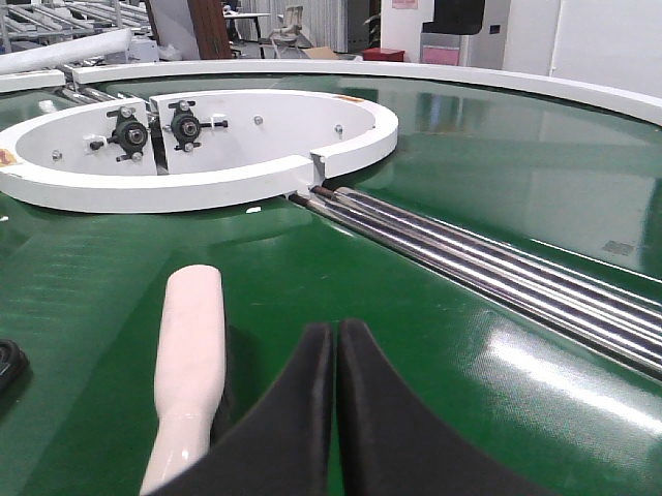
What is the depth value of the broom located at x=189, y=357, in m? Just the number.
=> 0.281
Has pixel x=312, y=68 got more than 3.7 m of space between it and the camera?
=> No.
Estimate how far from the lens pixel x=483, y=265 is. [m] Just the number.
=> 0.485
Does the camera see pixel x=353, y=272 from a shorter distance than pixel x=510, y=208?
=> Yes.
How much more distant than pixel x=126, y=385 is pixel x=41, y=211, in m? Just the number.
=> 0.265
